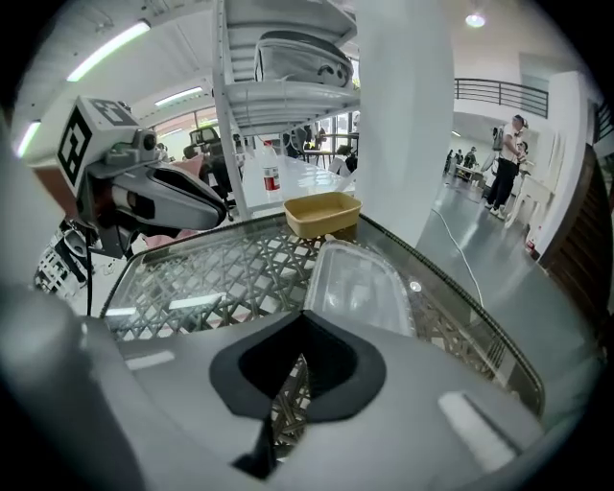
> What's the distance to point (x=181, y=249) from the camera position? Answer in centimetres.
28.0 centimetres
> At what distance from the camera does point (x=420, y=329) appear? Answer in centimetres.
13.6 centimetres
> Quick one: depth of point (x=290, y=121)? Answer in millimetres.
980 millimetres
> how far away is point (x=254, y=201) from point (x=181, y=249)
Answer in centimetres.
34.7 centimetres
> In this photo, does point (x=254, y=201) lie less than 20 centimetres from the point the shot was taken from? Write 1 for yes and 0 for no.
0
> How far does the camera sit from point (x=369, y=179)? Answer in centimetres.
44.4 centimetres
